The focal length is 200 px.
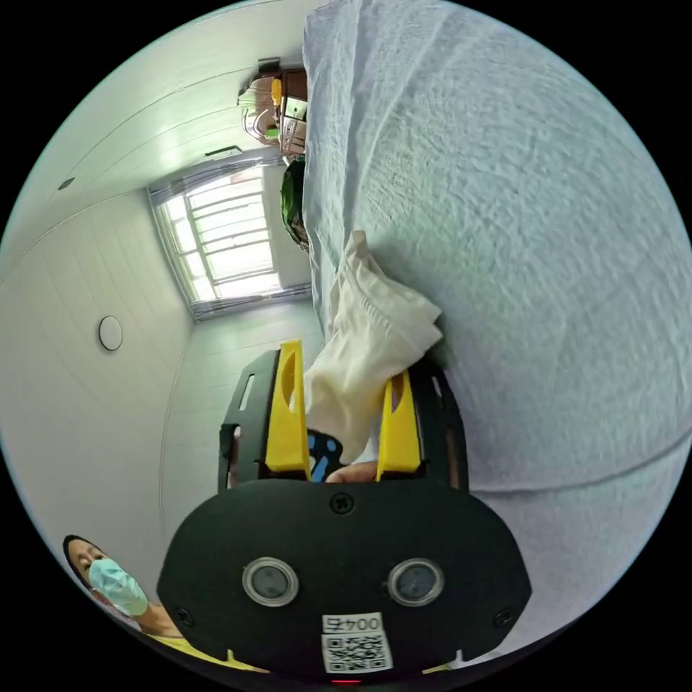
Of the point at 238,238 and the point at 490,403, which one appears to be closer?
the point at 490,403

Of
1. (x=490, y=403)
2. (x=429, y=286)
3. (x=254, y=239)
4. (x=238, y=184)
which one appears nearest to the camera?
(x=490, y=403)

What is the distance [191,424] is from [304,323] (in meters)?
2.525

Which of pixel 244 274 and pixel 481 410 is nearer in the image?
pixel 481 410

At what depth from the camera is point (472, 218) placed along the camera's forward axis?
0.189ft

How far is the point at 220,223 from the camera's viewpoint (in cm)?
254.6

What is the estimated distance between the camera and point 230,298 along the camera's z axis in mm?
3476

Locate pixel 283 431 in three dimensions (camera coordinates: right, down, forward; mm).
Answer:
(-24, 29, 68)

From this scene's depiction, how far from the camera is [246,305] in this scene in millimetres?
3675

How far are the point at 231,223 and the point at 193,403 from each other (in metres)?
2.952

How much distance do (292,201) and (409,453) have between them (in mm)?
1546

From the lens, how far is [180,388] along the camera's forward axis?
2.592 meters

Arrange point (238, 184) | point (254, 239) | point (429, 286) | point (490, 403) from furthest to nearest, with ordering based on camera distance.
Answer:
point (254, 239) → point (238, 184) → point (429, 286) → point (490, 403)

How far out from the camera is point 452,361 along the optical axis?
8.9cm

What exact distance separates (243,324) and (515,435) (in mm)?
4059

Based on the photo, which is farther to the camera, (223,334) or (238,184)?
(223,334)

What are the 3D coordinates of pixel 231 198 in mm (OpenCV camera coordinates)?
(-1846, -2415, 2326)

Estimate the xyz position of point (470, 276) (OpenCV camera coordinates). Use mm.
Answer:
(49, -30, 68)

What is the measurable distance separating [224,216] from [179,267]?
1.258 metres

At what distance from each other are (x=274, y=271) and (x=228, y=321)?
1.354 m

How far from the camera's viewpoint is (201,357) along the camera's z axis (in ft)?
9.853

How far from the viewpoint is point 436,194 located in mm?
70

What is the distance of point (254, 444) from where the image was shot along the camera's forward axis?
64mm
